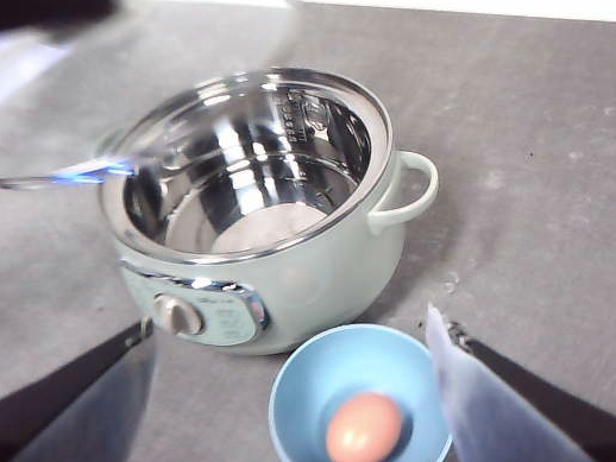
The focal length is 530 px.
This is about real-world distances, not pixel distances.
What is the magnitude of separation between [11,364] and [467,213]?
0.443 metres

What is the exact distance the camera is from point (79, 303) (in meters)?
0.518

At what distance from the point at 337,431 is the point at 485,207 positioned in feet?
0.883

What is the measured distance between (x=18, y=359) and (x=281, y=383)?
10.64 inches

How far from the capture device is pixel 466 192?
53.4 cm

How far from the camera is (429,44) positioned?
73.0cm

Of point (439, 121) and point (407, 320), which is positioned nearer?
point (407, 320)

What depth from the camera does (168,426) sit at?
1.364 ft

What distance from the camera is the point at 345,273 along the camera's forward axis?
0.381 m

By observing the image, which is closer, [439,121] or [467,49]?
[439,121]

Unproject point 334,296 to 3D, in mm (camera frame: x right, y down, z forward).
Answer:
(19, 47, 387)

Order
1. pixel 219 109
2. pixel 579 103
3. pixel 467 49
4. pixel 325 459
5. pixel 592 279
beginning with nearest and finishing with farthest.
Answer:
pixel 325 459 → pixel 592 279 → pixel 219 109 → pixel 579 103 → pixel 467 49

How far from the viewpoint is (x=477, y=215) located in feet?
1.679

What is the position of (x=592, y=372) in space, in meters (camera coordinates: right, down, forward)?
(0.204, 0.102, 0.392)

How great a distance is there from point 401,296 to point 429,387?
108mm

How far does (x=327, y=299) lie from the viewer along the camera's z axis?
38.6 centimetres

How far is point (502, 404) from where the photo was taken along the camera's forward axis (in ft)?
0.319

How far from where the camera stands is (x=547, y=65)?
651 millimetres

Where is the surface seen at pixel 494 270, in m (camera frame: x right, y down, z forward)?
(0.160, 0.034, 0.467)

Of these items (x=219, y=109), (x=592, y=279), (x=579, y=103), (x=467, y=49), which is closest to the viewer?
(x=592, y=279)

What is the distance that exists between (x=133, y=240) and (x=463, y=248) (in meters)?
0.286

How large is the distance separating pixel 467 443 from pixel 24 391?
0.277 ft

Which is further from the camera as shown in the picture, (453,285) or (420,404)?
(453,285)
